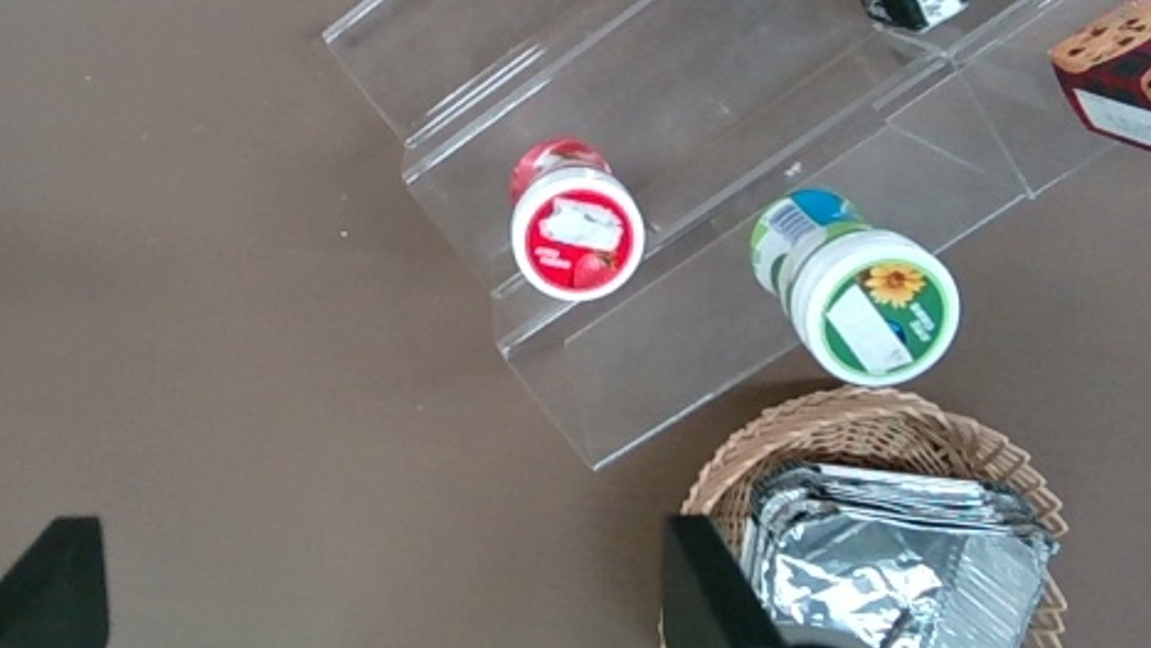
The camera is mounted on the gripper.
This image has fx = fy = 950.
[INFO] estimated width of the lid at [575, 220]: 5.5 cm
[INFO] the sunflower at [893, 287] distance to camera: 33.3 cm
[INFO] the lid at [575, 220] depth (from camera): 39.3 cm
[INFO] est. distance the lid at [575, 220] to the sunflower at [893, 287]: 12.2 cm
